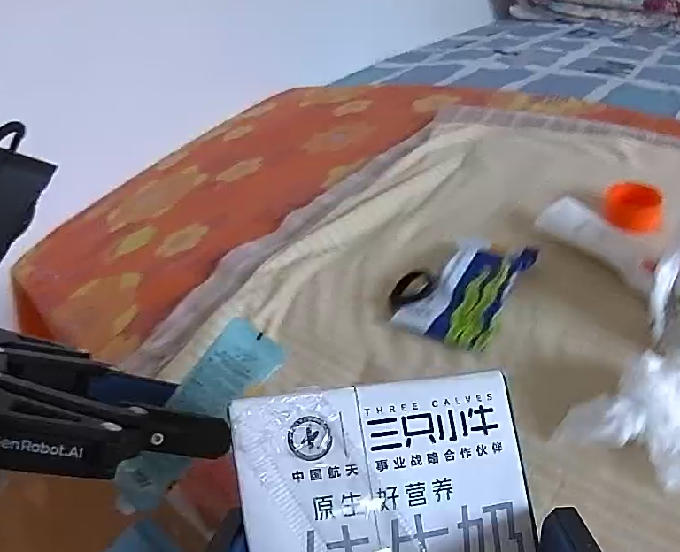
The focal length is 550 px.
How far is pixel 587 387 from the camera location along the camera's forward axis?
0.905 feet

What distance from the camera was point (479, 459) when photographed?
103mm

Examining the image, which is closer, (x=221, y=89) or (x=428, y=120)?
(x=428, y=120)

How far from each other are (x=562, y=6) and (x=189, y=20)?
1.00 m

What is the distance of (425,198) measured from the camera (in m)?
0.49

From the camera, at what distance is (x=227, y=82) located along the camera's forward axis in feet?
3.29

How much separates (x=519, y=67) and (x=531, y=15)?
605mm

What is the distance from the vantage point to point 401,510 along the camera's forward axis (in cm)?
9.7

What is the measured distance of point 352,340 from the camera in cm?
35.7

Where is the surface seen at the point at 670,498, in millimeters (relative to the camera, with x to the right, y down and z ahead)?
(158, 102, 209)

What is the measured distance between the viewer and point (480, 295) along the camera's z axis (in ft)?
1.12

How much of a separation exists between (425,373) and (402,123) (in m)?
0.48

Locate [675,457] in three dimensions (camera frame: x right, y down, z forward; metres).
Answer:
(0.163, 0.084, 0.218)

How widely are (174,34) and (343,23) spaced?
0.40 metres

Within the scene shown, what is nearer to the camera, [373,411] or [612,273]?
[373,411]

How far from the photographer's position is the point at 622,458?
9.22 inches

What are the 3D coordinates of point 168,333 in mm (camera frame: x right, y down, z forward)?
(-140, 43, 430)

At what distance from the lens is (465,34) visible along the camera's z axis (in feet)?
4.48

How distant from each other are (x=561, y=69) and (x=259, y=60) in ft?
1.89

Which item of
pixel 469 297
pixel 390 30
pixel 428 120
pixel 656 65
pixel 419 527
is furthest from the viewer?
pixel 390 30

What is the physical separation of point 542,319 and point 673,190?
0.22m

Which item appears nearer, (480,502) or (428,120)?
(480,502)

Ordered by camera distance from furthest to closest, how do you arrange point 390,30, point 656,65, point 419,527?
point 390,30
point 656,65
point 419,527
